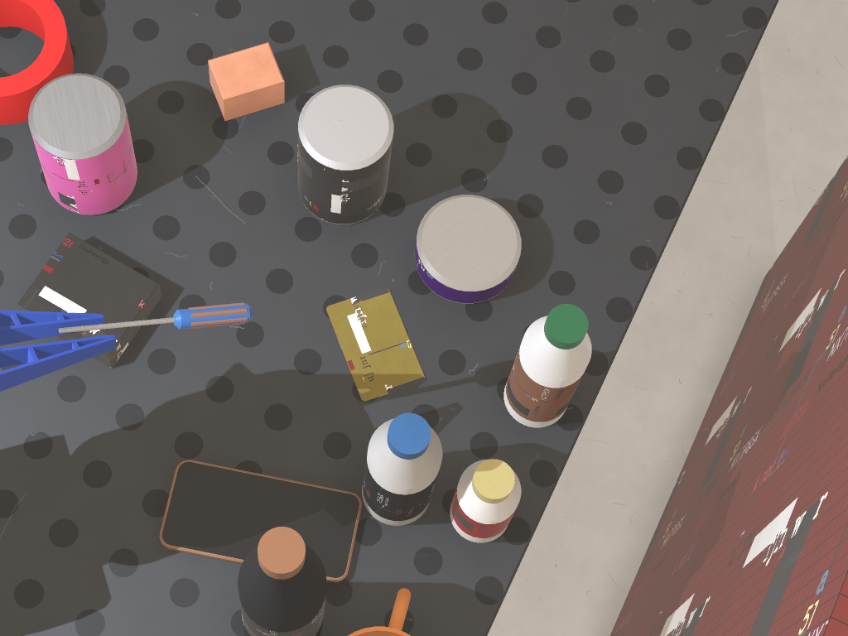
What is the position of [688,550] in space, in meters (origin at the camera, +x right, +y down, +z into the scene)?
(0.247, 0.217, 1.582)

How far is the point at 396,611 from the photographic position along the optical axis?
3.991ft

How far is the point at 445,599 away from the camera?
1.291 metres

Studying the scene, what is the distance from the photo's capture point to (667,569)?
168.8 cm

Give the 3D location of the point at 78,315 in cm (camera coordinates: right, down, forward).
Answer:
(-22.0, -0.2, 107.8)

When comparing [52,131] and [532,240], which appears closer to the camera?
[52,131]

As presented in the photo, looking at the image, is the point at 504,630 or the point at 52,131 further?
the point at 504,630

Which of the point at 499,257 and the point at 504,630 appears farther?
the point at 504,630

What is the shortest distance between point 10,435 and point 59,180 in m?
0.202

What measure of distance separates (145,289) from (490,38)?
379 millimetres

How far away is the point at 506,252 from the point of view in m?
1.360

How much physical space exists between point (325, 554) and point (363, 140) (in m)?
0.318

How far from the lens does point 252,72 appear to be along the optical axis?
54.94 inches

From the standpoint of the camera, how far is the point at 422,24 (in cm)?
147.0

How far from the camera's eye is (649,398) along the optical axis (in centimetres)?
206.3

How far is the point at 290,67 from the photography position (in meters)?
1.445

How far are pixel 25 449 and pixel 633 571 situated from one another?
35.23 inches

